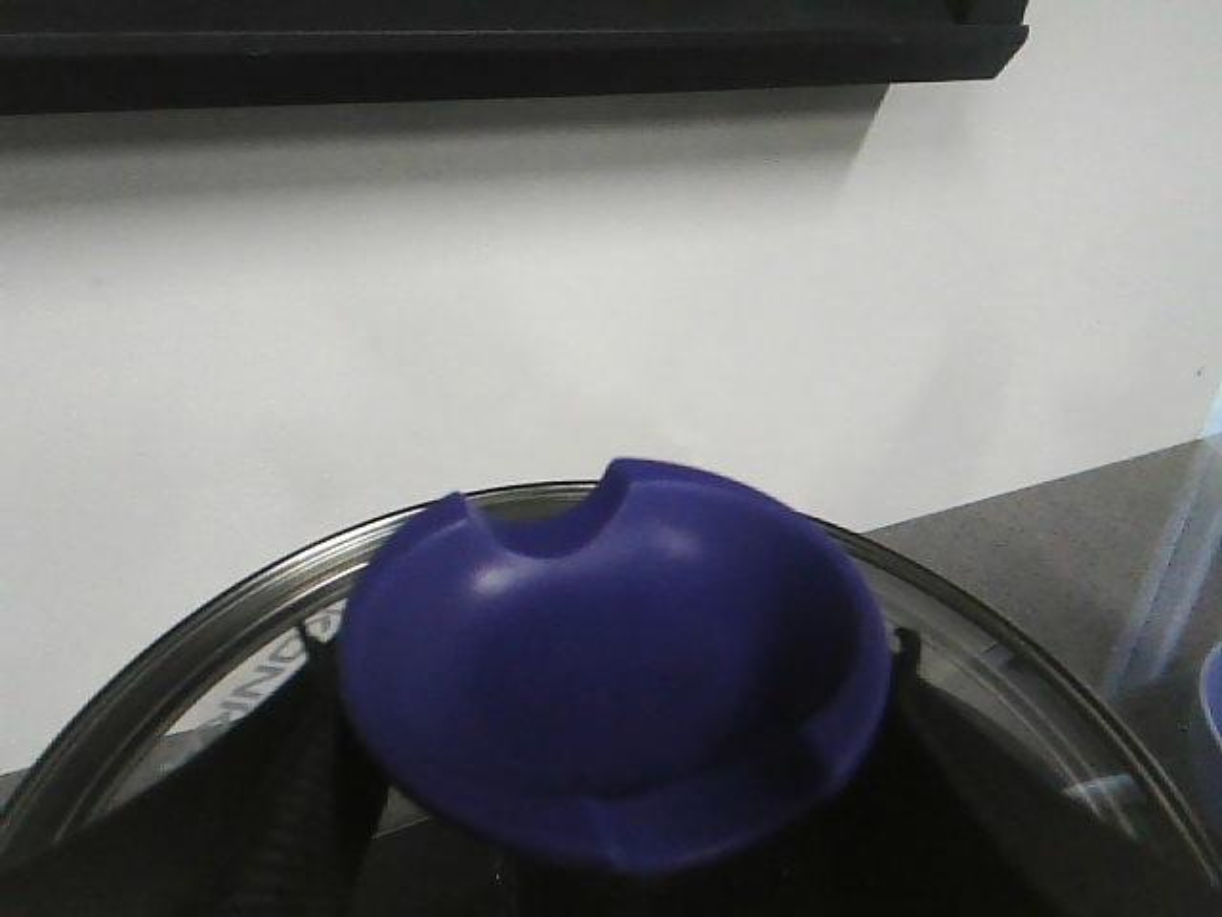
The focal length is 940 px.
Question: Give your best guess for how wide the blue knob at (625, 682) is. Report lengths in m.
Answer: My estimate is 0.056m.

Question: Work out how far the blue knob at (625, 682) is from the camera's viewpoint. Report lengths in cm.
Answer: It's 10.5cm away.

